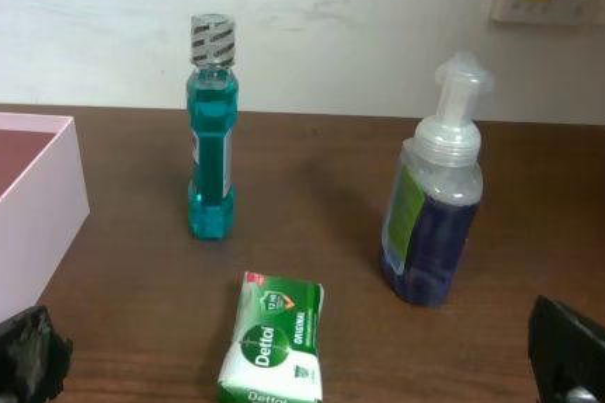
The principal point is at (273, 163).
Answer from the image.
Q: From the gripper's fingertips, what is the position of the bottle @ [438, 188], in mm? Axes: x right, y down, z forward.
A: (107, -19, 200)
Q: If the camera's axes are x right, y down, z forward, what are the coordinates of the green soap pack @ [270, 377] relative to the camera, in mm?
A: (-2, 114, 242)
